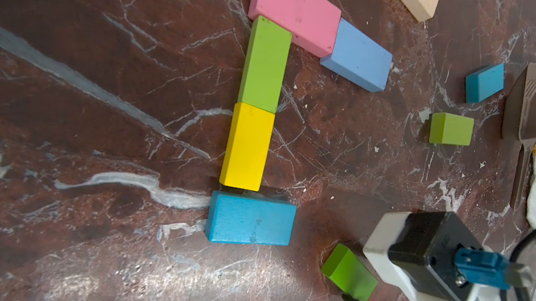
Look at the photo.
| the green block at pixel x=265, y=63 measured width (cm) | 3 |
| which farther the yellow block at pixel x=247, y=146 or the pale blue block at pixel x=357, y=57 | pale blue block |
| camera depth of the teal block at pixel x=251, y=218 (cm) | 17 |
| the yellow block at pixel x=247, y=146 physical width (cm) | 3 |
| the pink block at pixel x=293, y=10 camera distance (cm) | 16 |
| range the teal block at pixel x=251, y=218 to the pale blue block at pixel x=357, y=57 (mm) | 139 |
